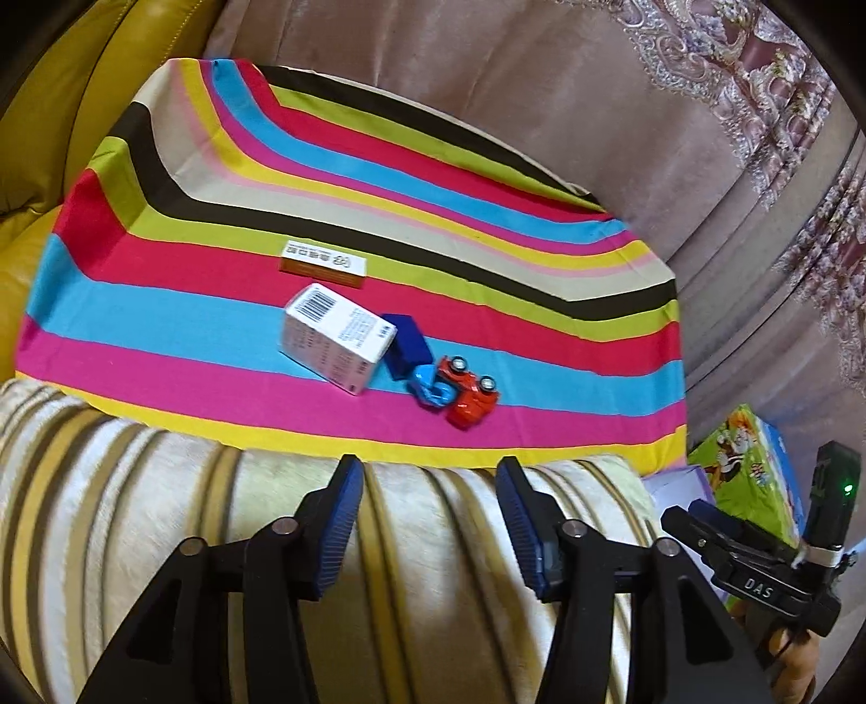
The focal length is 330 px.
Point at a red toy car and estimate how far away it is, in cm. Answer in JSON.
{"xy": [476, 394], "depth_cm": 23.4}
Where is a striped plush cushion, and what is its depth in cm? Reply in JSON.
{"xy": [431, 614], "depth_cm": 9.9}
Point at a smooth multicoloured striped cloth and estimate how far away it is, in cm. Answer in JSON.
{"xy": [161, 289], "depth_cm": 19.6}
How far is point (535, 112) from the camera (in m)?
0.486
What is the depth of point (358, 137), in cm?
47.2
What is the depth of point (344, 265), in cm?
28.0
